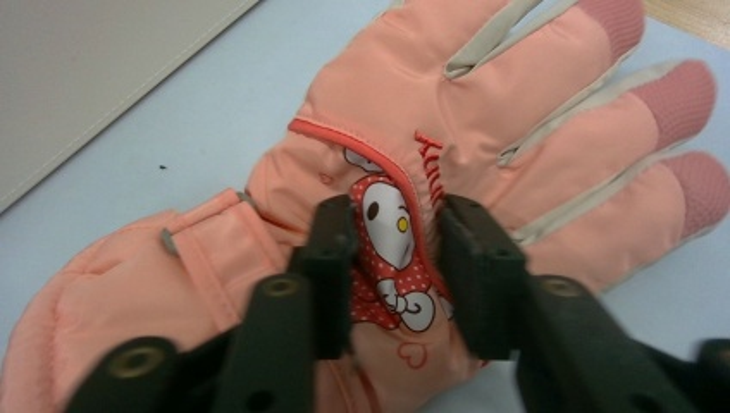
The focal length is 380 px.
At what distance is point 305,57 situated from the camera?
16.3 centimetres

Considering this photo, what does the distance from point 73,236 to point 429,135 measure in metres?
0.141

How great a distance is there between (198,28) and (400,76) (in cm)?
11.3

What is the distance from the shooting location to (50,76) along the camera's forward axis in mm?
133

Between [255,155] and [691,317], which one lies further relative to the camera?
[255,155]

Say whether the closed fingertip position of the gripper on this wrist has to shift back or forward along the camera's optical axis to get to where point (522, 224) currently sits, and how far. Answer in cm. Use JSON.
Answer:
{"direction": "back", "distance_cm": 2.0}

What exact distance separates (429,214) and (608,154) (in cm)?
4.7

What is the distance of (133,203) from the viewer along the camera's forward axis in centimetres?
14.6

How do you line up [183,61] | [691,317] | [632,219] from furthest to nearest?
[183,61] → [691,317] → [632,219]

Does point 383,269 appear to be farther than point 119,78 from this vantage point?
No

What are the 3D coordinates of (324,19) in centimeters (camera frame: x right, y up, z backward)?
(-1.8, 8.5, -17.0)

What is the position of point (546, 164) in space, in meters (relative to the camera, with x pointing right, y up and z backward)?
(0.045, 0.010, -0.093)

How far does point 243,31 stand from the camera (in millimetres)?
173

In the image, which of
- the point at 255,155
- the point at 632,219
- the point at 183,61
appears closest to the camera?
the point at 632,219

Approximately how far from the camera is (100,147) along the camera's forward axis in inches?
6.21

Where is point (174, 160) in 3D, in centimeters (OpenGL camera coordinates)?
(-7.7, 1.8, -15.1)

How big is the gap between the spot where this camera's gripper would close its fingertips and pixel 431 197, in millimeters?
22

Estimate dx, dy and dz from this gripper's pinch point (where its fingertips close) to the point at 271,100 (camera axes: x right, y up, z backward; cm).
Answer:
(-4.8, 5.1, -4.5)

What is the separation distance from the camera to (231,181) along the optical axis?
0.145 metres

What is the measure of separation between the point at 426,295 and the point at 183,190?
0.107 m

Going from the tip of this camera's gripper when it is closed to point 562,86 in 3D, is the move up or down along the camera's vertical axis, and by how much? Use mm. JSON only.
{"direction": "up", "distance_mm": 39}

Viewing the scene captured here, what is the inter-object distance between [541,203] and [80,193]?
0.169 m

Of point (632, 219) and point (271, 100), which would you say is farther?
point (271, 100)

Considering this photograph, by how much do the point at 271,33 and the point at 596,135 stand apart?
0.464 ft

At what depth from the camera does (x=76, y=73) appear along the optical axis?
13.9 cm

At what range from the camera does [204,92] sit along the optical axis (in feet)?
0.534

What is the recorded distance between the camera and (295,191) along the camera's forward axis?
0.097 m
